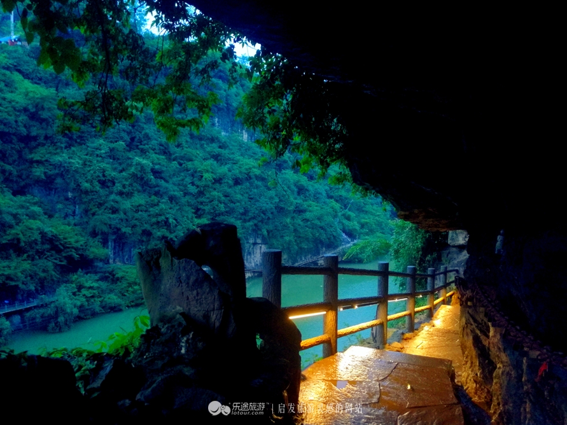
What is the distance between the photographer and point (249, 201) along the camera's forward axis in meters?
27.9

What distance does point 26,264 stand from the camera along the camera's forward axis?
17.0m

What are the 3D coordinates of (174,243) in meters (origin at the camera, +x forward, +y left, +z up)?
(1.91, 0.65, -0.19)

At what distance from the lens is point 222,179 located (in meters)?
27.8

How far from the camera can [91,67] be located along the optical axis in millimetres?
3186

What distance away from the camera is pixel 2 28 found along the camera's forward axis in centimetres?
2578

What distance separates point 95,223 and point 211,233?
22749 mm

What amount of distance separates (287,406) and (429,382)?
1.63m

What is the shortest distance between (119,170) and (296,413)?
2594 cm

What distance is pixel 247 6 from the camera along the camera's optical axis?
1.73 meters

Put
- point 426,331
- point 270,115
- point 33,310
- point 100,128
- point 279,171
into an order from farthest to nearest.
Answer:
point 279,171
point 33,310
point 426,331
point 270,115
point 100,128

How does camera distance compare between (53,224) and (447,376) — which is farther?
(53,224)

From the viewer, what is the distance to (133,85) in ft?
13.5

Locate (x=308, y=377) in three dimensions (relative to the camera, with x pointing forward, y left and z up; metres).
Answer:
(2.86, -0.23, -1.48)

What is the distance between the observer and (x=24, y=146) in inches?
848

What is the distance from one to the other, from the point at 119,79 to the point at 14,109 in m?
6.79

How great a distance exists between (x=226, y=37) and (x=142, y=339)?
3.62 metres

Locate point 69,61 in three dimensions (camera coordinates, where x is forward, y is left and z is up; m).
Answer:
(1.78, 1.19, 0.84)

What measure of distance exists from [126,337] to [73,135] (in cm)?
2675

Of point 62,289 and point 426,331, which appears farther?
point 62,289

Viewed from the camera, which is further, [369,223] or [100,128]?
[369,223]

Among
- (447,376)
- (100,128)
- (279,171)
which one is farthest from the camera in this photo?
(279,171)

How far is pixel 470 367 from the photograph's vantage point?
3.68 meters
